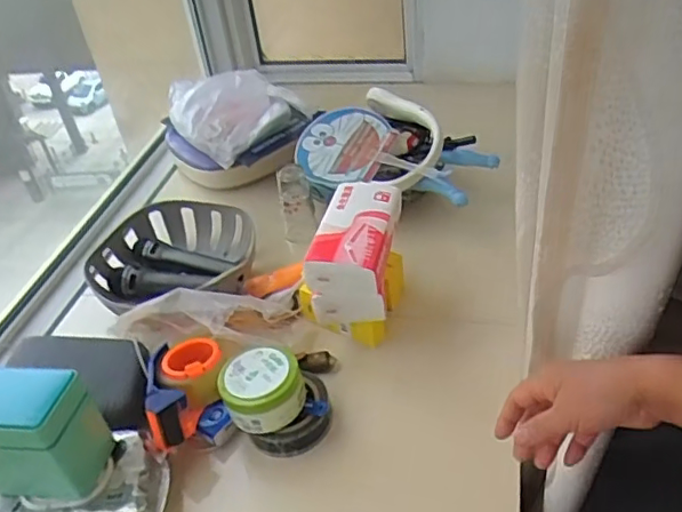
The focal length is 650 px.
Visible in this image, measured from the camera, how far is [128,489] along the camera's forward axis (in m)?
0.701

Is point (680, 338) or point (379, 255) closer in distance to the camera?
point (379, 255)

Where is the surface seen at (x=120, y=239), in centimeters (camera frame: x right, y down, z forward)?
(-36.6, -2.8, 108.9)

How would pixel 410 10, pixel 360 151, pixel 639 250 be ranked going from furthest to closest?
pixel 410 10, pixel 360 151, pixel 639 250

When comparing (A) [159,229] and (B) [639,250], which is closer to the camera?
(B) [639,250]

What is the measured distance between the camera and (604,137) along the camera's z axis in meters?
0.470

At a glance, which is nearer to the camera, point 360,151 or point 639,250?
point 639,250

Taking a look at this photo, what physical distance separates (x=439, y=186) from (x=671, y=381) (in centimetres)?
60.0

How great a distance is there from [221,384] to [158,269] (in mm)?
325

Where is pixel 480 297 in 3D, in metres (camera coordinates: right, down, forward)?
(0.202, 0.060, 0.939)

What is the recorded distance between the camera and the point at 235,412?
0.743 m

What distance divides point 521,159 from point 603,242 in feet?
0.493

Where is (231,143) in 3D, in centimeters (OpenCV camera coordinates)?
(-20.0, -20.5, 118.9)

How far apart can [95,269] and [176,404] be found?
36.0 centimetres

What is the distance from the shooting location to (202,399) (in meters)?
0.813

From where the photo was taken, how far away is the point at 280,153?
45.01 inches

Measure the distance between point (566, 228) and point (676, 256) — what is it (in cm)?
10.0

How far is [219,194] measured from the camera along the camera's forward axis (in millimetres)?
1251

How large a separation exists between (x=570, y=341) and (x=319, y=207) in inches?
21.82

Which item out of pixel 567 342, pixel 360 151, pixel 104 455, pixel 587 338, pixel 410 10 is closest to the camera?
pixel 587 338

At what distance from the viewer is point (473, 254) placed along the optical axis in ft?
3.337

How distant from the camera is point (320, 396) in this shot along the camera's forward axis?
0.779 metres

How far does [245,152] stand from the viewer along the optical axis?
1178 millimetres
